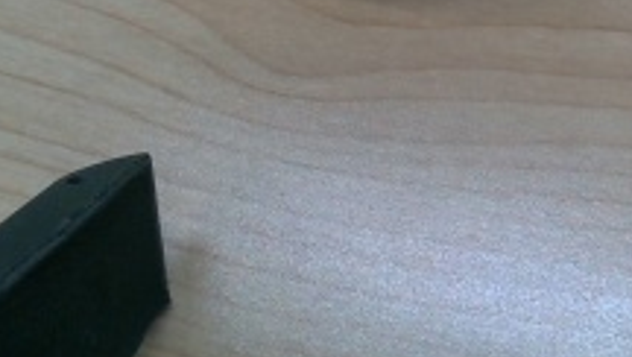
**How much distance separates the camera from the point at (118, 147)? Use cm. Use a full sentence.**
The point at (118, 147) lies at roughly 11.7 cm from the camera.

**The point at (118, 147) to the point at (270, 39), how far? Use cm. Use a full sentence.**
The segment joining the point at (118, 147) and the point at (270, 39) has a length of 3.4 cm.

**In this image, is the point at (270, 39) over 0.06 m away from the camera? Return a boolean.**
true

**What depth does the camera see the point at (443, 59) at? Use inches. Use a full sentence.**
Seen from the camera, the point at (443, 59) lies at a depth of 4.6 in.

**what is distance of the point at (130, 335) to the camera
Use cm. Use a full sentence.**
The distance from the camera to the point at (130, 335) is 8.4 cm.

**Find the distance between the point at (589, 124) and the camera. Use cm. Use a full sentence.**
From where the picture was taken, the point at (589, 124) is about 10.7 cm away.

